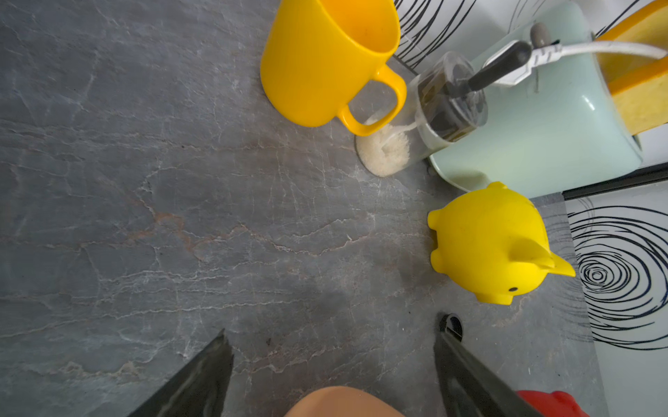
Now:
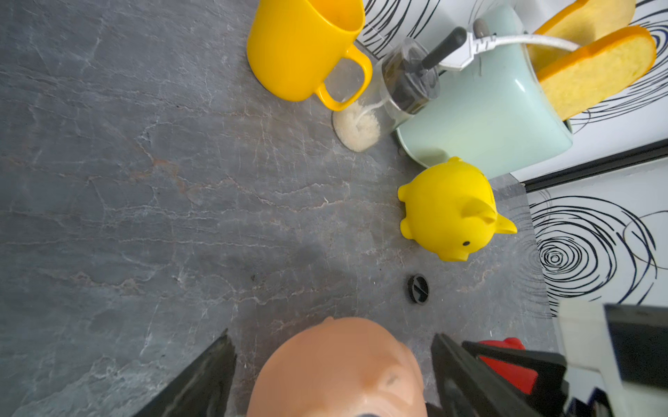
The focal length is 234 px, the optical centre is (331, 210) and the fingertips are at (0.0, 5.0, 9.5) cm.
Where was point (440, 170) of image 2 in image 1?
[482, 200]
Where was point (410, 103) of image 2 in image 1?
[452, 132]
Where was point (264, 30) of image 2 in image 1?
[280, 52]
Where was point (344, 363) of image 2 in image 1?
out of view
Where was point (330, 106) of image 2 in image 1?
[354, 130]
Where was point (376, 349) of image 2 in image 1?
out of view
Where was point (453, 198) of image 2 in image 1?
[499, 237]
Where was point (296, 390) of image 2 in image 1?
out of view
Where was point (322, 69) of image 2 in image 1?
[347, 93]
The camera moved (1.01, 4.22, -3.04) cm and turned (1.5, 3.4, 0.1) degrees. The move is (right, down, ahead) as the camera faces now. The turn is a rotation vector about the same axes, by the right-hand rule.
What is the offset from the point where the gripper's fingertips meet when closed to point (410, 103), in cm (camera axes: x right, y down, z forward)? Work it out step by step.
Match in image 1: (452, 132)
Lens distortion: small, but non-square pixels can throw off triangulation
Depth by eye ≈ 22.7 cm
Right of the camera ≈ 7.6 cm
Down from the camera ≈ -9.7 cm
Offset = (right, down, depth) − fingertips = (7.6, -9.7, 22.7) − (0.0, 5.0, 9.5) = (7.6, -14.7, 13.2) cm
Between the fingers? no
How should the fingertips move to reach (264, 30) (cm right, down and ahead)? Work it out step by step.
Match in image 1: (280, 52)
Lens distortion: small, but non-square pixels can throw off triangulation
Depth by eye ≈ 20.1 cm
Right of the camera ≈ -5.8 cm
Down from the camera ≈ -14.6 cm
Offset = (right, down, depth) − fingertips = (-5.8, -14.6, 20.1) − (0.0, 5.0, 9.5) = (-5.8, -19.6, 10.6) cm
Between the fingers? no
